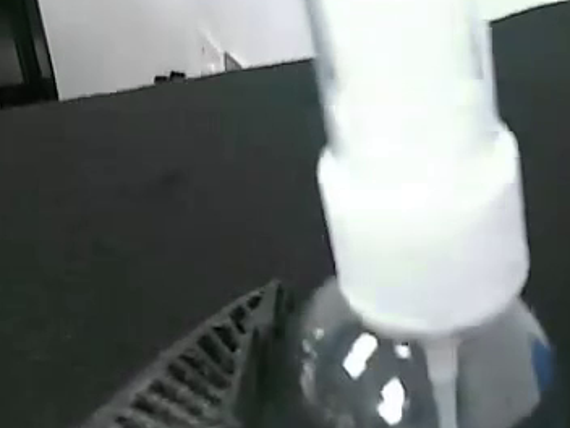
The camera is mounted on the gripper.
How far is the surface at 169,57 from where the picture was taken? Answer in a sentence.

Seen from the camera, the surface at 169,57 lies at a depth of 1.49 m.

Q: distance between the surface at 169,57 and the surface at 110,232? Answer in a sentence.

The surface at 169,57 and the surface at 110,232 sit about 1.26 m from each other.

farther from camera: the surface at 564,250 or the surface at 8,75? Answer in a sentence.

Of the surface at 564,250 and the surface at 8,75, the one with the larger depth is the surface at 8,75.

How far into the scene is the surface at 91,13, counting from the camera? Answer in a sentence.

Looking through the camera, the surface at 91,13 is about 1.40 m away.

